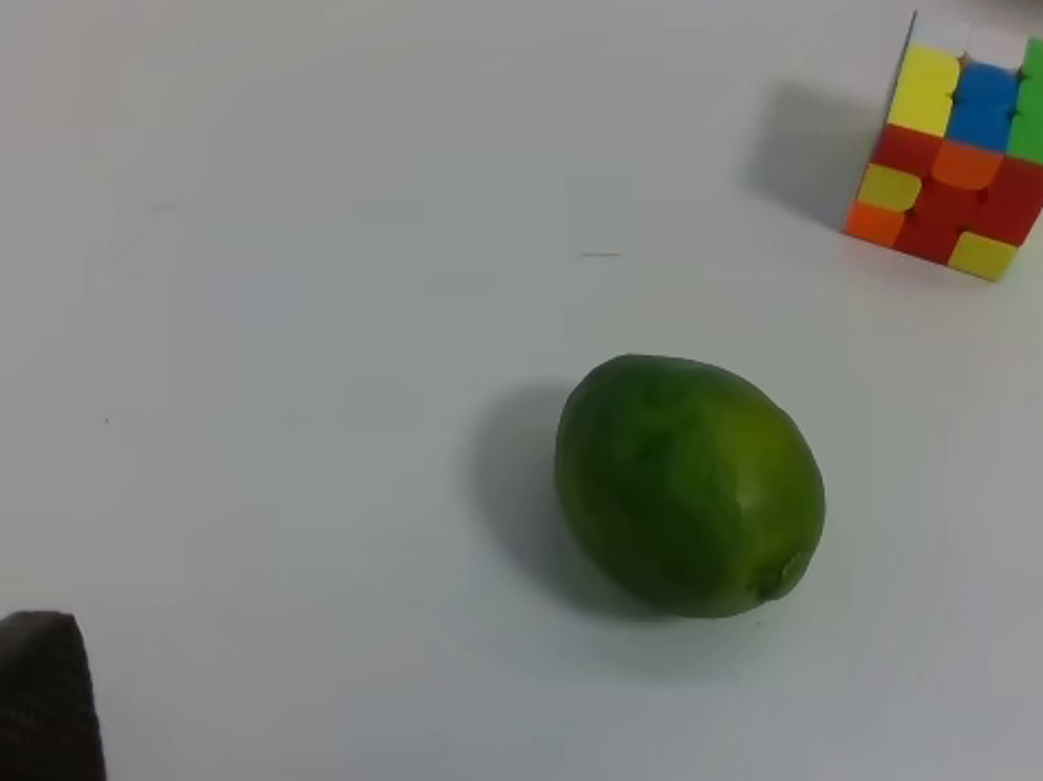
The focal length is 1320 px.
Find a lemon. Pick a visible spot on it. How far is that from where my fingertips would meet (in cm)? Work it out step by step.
Where the fingertips would meet: at (611, 724), depth ≈ 12.0 cm
Lemon: at (691, 484), depth ≈ 25.3 cm
Ahead = object depth - fingertip depth = 25.3 - 12.0 = 13.3 cm
Right of the fingertips ≈ 2.0 cm
Down from the fingertips ≈ -1.1 cm
Total distance = √(ahead² + right² + down²) = √(13.3² + 2.0² + (-1.1)²) = 13.5 cm
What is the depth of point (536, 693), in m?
0.283
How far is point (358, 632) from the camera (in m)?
0.290
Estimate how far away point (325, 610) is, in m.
0.293
